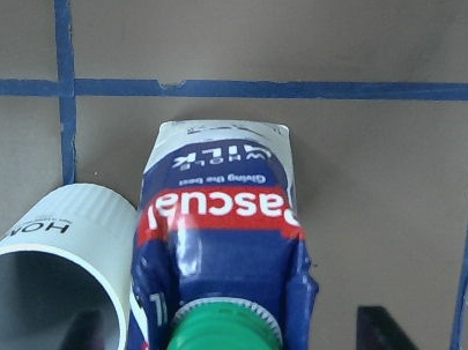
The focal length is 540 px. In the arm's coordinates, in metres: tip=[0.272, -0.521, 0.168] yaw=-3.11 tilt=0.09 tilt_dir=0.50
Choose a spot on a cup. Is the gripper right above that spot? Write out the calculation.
Cup: pixel (64, 269)
Going straight down, the gripper lands at: (227, 329)
Gap right in the picture ≈ -0.105 m
Gap up in the picture ≈ -0.051 m (as if seen from straight overhead; perspective puts the point's pixel above the landing spot)
Picture right, in the arm's axes = (cos(yaw), sin(yaw)) = (cos(-3.11), sin(-3.11)) = (-1.000, -0.032)
Picture up, in the arm's axes = (-sin(yaw), cos(yaw)) = (0.032, -1.000)
Move = gap right × picture right + gap up × picture up = -0.105 × (-1.000, -0.032) + (-0.051) × (0.032, -1.000) = (0.103, 0.054) m
New position = tip + move = (0.272, -0.521) + (0.103, 0.054) = (0.375, -0.467) m
Length of the move = √(0.103² + 0.054²) = 0.116 m
Lined up (within 0.02 m)? 0.116 ≥ 0.02, so no
